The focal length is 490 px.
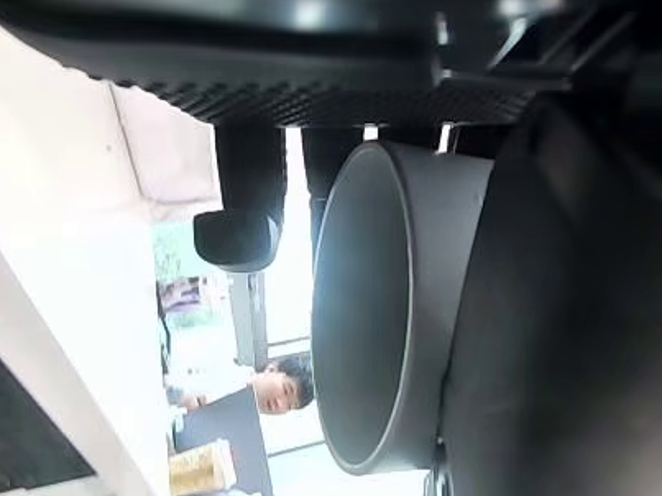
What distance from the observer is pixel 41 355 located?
360 millimetres

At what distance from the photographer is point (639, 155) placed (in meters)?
0.04

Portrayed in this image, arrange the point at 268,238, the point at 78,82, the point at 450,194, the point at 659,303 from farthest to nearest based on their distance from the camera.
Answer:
the point at 78,82
the point at 268,238
the point at 450,194
the point at 659,303

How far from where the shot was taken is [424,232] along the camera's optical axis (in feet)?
0.28

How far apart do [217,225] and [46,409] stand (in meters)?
0.36

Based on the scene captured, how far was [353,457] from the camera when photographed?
0.388ft

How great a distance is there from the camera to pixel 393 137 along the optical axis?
0.394 feet

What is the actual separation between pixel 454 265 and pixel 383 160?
0.04m

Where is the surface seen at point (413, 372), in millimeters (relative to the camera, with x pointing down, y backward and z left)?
(21, -82, -14)

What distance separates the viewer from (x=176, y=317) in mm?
1034

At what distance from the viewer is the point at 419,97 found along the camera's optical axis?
0.07 metres

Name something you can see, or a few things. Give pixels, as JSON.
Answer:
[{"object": "cup", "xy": [399, 299]}]

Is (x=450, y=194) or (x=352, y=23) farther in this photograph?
(x=450, y=194)

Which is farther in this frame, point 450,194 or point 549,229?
point 450,194

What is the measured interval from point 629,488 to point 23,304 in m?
0.35

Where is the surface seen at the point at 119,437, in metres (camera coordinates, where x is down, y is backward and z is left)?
(0.187, -0.479, 0.207)

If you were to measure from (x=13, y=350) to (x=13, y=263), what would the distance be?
3.15 inches

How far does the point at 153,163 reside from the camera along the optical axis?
93.2cm
